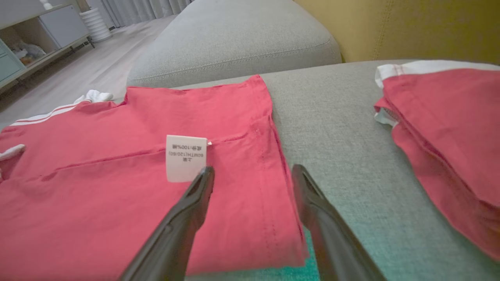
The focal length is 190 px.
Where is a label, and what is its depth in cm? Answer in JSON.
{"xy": [186, 147], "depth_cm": 12.5}
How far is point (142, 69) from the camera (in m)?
0.47
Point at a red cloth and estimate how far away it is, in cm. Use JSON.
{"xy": [443, 102], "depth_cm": 12.2}
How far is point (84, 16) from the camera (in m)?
2.29
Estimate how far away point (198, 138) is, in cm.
12.5
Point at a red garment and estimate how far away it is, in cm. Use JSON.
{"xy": [89, 196], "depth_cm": 14.6}
